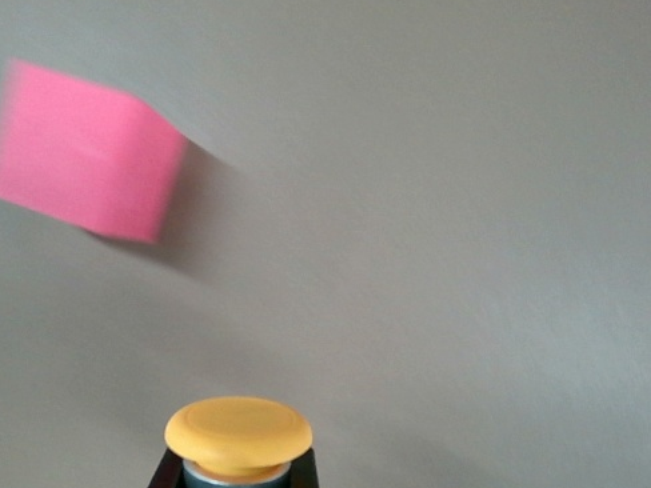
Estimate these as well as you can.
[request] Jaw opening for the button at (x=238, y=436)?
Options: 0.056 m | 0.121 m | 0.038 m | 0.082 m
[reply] 0.038 m
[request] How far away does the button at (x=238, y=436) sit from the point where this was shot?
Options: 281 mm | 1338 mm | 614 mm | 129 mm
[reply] 129 mm
